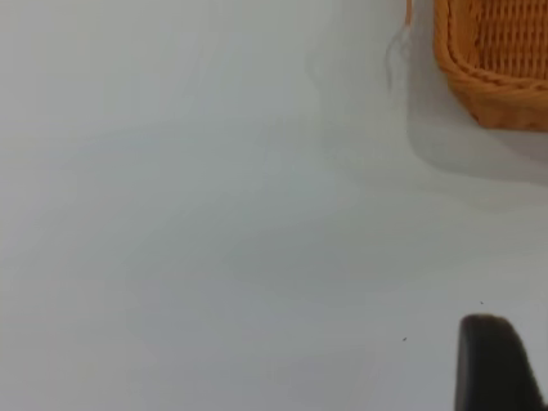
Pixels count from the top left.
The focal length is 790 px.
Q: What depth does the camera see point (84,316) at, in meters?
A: 0.511m
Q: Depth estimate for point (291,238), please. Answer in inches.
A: 20.6in
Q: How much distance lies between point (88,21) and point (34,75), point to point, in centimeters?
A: 5.9cm
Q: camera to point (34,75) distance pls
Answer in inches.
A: 23.4in
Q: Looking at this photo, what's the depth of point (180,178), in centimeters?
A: 54.8cm
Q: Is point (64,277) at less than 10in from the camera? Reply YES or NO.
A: NO
